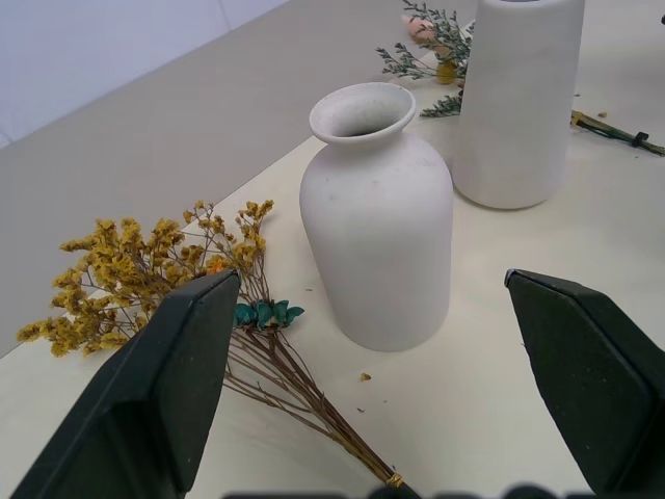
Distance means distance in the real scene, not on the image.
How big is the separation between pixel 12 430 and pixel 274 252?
0.699 feet

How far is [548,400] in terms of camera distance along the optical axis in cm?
8.7

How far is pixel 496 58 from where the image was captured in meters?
0.234

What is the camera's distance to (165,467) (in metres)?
0.067

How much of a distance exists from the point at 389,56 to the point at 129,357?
498 mm

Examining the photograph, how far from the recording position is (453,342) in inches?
9.67

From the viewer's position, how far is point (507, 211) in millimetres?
305

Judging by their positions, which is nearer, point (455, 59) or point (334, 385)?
point (334, 385)

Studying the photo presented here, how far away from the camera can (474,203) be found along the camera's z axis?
316 mm

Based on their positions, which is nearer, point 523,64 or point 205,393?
point 205,393

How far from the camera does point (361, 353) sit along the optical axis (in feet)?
0.830

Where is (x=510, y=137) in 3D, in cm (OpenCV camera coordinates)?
(11.5, -7.4, 26.2)

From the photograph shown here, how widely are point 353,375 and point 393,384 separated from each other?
0.024 m

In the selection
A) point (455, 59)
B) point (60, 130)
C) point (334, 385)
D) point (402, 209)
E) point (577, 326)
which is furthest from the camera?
point (60, 130)

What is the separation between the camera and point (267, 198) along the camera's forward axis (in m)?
0.371

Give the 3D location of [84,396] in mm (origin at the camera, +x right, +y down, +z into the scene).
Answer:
(-38, 22, 61)

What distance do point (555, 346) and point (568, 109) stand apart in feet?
0.770

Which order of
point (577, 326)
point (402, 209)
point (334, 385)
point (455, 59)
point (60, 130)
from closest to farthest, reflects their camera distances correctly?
point (577, 326) → point (402, 209) → point (334, 385) → point (455, 59) → point (60, 130)

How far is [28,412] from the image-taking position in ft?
0.906

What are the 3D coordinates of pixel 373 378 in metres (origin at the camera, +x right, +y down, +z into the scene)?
(0.024, 0.075, 0.240)

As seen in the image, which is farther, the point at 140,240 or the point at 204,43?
the point at 204,43

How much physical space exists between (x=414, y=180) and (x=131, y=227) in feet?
0.556
